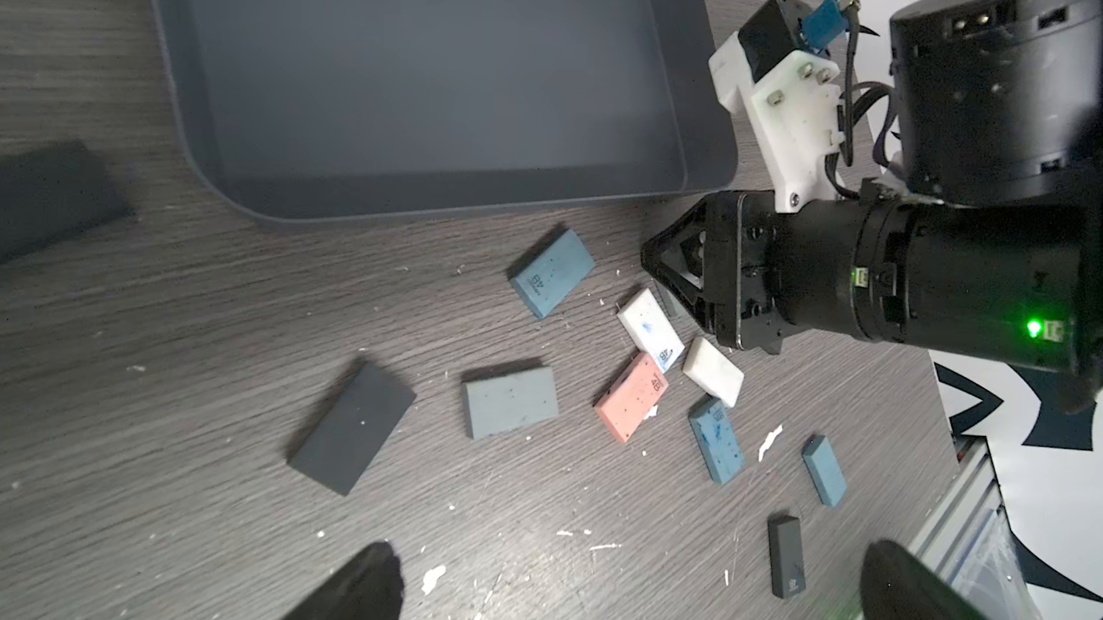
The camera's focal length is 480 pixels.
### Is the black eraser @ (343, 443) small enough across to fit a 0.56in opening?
no

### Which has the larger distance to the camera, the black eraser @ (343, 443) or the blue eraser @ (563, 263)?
the blue eraser

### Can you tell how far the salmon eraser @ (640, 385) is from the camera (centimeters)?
28.2cm

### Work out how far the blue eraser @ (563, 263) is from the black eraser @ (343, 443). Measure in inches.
5.1in

